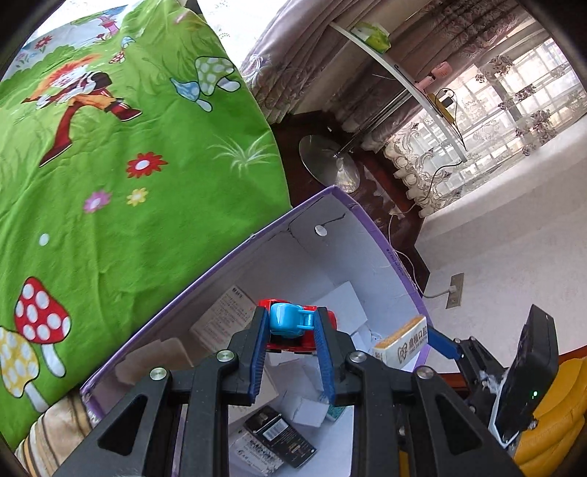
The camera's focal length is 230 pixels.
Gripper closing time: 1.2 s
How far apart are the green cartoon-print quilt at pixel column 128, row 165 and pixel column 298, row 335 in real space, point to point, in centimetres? 18.3 centimetres
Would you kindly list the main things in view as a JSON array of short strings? ["robot gripper", "small red and blue object", "purple-edged box", "green cartoon-print bedding", "curtains", "stand with a round metal base", "wall socket", "cable", "yellow cushioned item"]
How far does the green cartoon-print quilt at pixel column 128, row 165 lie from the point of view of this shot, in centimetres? 14.2 centimetres
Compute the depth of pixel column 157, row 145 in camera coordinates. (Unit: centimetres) 15.8 centimetres
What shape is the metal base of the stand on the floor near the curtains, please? The base of the stand is round.
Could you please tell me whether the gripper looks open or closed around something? The gripper looks closed on a small red and blue object.
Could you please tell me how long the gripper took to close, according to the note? The gripper took 1.2 s to close.
